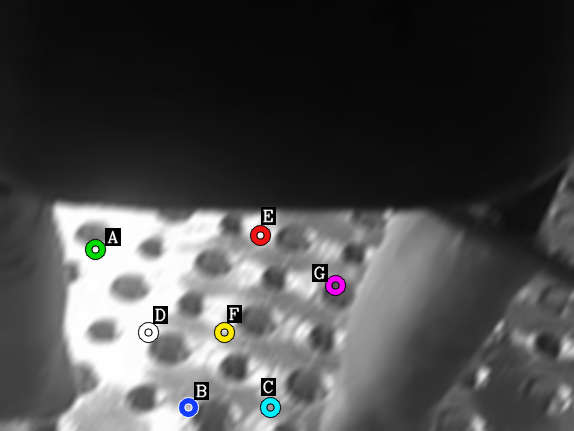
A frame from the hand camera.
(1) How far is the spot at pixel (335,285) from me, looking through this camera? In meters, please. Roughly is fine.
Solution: 0.23 m
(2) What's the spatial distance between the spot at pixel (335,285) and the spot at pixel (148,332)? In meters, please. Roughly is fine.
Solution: 0.04 m
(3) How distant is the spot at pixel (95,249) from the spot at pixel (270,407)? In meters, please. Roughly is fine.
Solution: 0.06 m
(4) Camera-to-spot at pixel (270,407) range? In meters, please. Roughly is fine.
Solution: 0.20 m
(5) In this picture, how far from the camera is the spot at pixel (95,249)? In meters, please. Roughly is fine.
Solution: 0.24 m
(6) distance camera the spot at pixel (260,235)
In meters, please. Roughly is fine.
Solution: 0.25 m
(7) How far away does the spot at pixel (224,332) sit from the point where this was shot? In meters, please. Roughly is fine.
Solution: 0.22 m
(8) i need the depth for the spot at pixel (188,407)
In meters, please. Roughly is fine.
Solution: 0.20 m
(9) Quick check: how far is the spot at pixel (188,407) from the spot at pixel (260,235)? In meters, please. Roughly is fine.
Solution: 0.05 m
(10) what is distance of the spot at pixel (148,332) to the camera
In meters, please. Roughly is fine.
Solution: 0.22 m
